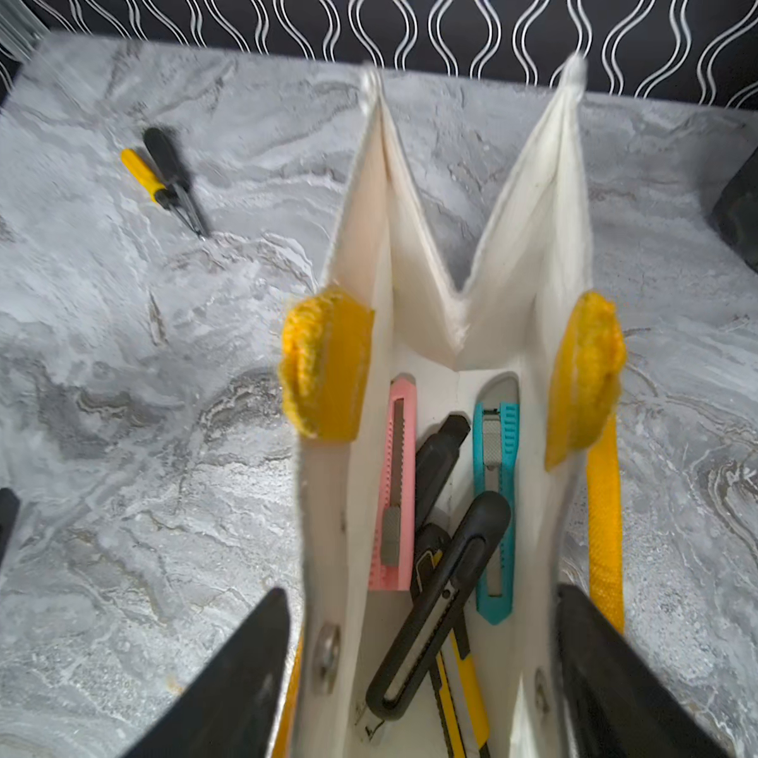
[INFO] the teal cutter at (508, 445) distance from lens: 30.7 cm
[INFO] the pink cutter at (397, 485) camera range: 28.6 cm
[INFO] estimated depth of the black art knife at (463, 564): 27.2 cm
[INFO] estimated width of the black art knife at (463, 564): 3.0 cm
